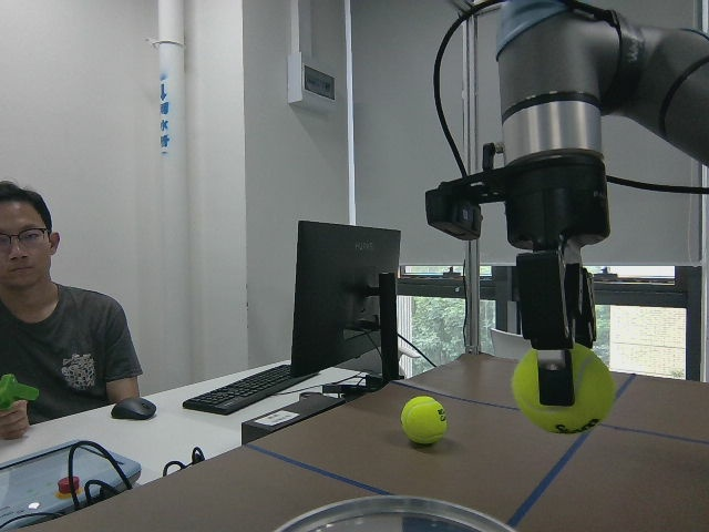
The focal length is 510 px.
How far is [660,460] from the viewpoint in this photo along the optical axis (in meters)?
0.69

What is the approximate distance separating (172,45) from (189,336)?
1.41 m

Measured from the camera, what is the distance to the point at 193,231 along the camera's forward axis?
2.56 meters

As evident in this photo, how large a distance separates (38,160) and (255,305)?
1119 millimetres

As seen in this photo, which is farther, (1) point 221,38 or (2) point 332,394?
(1) point 221,38

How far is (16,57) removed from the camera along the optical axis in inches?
83.52

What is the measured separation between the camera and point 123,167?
247.2cm

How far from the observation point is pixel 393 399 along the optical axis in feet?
3.19

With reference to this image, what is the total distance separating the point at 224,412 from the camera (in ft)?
4.02

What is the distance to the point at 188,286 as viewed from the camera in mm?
2576

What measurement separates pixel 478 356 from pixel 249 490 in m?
0.84

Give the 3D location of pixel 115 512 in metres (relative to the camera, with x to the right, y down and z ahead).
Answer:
(-0.264, 0.270, 0.567)

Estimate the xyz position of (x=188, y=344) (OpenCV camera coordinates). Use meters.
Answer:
(-0.833, 0.382, 2.589)

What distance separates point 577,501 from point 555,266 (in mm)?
384

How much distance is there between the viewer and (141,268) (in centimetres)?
255.6

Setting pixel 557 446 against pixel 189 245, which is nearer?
pixel 557 446

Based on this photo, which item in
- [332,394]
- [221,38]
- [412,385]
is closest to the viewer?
[412,385]

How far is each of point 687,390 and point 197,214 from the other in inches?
85.00

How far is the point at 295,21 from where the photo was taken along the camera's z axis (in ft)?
8.46

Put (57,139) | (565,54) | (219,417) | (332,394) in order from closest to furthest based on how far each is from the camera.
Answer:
(565,54) → (219,417) → (332,394) → (57,139)

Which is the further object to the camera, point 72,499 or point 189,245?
point 189,245

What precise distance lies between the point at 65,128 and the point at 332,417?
2.07m

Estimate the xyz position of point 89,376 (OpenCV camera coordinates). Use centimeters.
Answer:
(-67.5, 27.5, 130.8)
